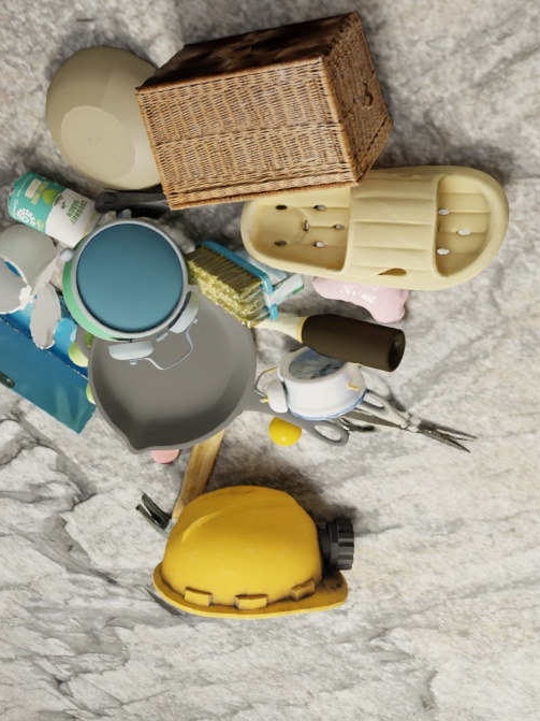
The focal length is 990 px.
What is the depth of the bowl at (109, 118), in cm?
97.1
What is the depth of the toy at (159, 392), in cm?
115.8
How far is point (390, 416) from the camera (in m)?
1.122
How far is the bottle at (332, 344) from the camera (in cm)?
104.7
